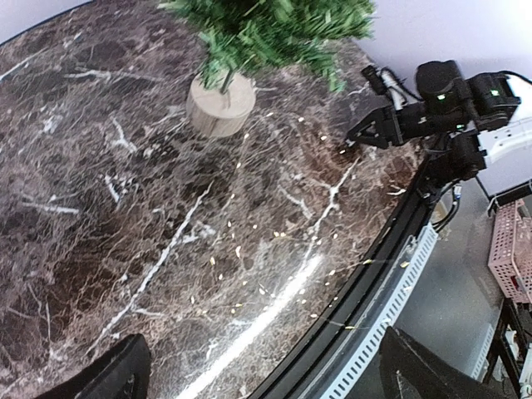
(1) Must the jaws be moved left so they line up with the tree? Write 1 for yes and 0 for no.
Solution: 1
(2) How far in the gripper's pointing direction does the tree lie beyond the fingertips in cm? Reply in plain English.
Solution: Depth-wise, along the approach, the tree lies in front of the fingers by 18 centimetres.
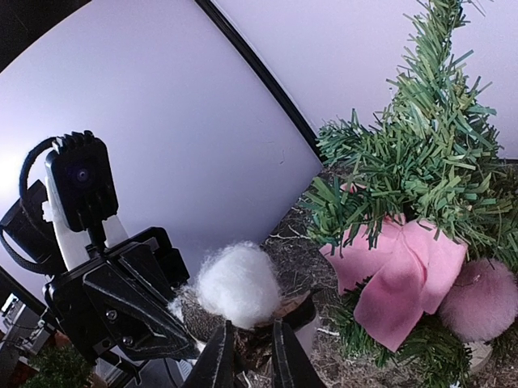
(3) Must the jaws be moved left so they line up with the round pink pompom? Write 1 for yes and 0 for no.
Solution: 0
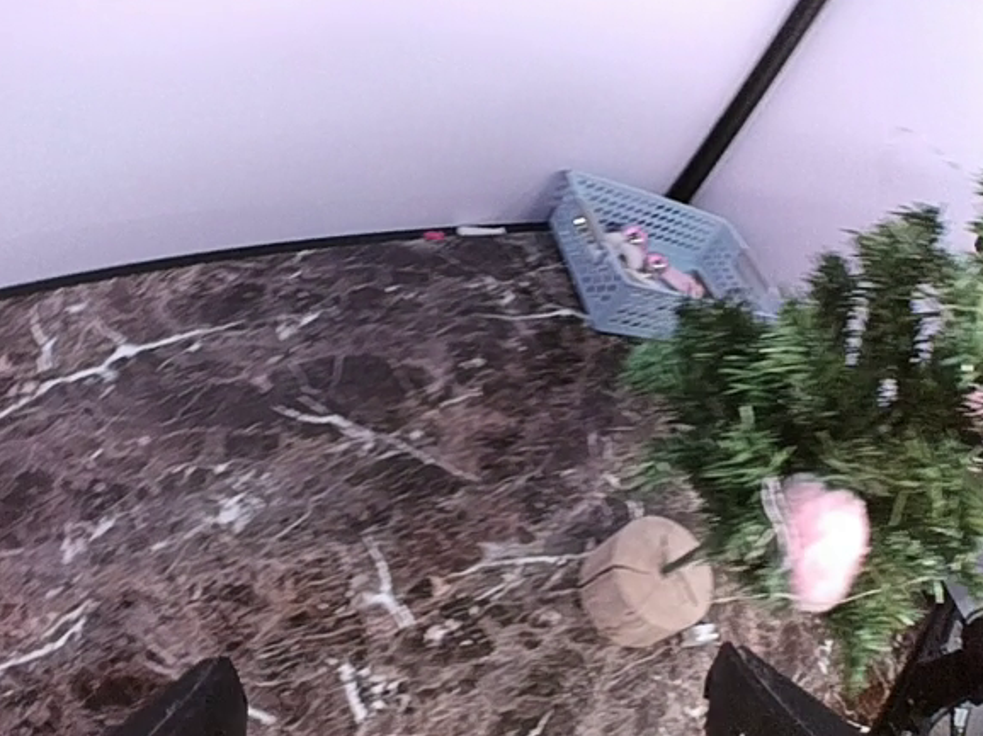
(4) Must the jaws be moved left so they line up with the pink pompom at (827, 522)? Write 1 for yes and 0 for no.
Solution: 0
